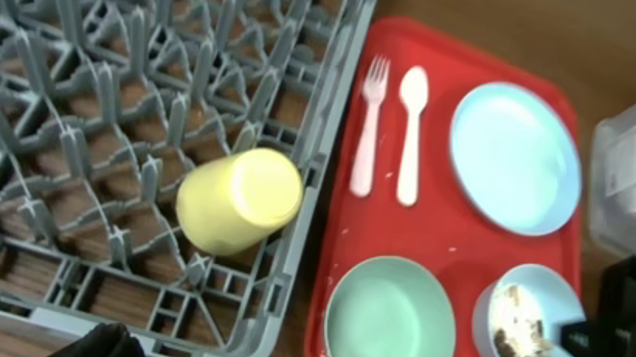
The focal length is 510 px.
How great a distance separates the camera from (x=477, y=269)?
0.504 metres

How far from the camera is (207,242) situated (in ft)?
1.265

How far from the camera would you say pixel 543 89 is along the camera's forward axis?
60.4cm

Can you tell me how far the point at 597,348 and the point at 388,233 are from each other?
0.694 ft

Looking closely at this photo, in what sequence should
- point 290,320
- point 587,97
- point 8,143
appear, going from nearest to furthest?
point 8,143, point 290,320, point 587,97

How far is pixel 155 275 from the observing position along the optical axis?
16.05 inches

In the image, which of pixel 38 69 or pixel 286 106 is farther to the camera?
pixel 286 106

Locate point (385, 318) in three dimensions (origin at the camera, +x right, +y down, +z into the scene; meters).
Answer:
(0.062, 0.128, 0.456)

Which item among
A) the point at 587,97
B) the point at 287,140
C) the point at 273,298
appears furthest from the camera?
the point at 587,97

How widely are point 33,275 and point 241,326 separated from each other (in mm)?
151

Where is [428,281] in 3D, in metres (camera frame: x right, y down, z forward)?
(0.099, 0.091, 0.438)

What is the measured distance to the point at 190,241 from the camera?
415 millimetres

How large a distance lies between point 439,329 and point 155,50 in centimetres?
34.9

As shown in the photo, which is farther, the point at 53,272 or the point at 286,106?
the point at 286,106

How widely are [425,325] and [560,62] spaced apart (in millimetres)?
422

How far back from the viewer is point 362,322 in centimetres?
44.9

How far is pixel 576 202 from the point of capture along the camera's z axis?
1.800ft

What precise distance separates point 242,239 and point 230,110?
0.147 metres

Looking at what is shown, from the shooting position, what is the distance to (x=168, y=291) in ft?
1.304

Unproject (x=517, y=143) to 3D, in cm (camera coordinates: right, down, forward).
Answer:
(23.6, -4.1, 57.1)

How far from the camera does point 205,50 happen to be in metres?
0.397

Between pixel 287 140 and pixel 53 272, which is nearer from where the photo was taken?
pixel 53 272

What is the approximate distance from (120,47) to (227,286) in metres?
0.227
